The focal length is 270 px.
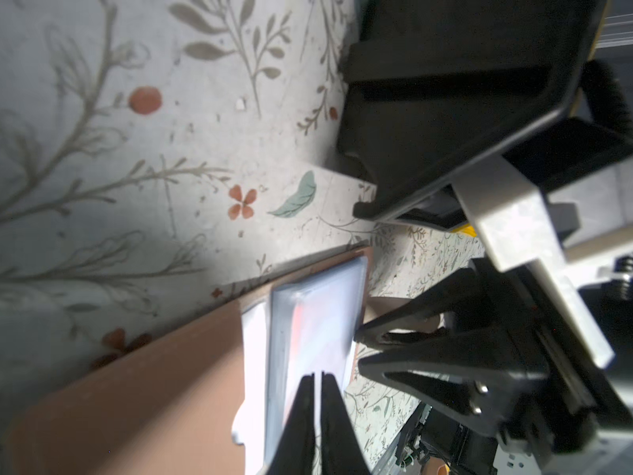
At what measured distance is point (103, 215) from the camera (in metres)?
0.065

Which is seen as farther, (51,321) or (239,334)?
(239,334)

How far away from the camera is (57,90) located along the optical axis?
0.054m

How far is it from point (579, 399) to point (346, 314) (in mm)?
100

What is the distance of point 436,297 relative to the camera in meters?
0.154

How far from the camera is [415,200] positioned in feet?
0.310

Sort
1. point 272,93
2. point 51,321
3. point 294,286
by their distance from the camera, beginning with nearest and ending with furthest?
point 51,321, point 272,93, point 294,286

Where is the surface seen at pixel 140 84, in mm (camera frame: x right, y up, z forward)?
(-42, 34, 64)

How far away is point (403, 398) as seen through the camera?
0.369 meters

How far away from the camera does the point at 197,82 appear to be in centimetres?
7.3

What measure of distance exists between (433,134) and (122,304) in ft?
0.355

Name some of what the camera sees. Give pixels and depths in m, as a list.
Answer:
- card holder [143, 390]: 0.079 m

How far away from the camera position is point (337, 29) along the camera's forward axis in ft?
0.352

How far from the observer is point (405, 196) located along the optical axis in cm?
9.4

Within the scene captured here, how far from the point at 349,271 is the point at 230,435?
0.089m

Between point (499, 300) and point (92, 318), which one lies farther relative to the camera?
point (499, 300)

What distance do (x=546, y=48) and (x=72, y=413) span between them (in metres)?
0.149

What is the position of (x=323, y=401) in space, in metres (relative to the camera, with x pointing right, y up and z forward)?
(0.002, -0.046, 0.079)
